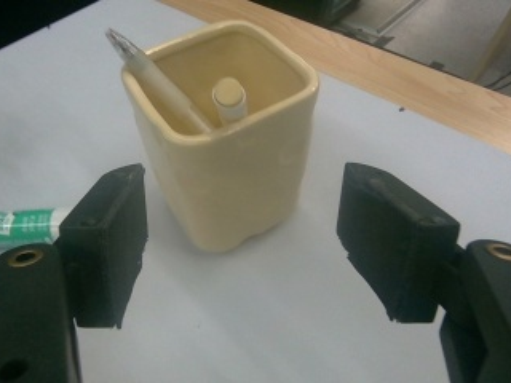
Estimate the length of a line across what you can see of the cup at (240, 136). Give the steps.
Real size: about 12.5 cm
Edges: (195, 30), (278, 222)
Size in the image = sqrt((278 - 195)^2 + (222 - 30)^2) = 209 px
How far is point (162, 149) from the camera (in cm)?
16.0
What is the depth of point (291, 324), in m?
0.202
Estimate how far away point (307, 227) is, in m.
0.239
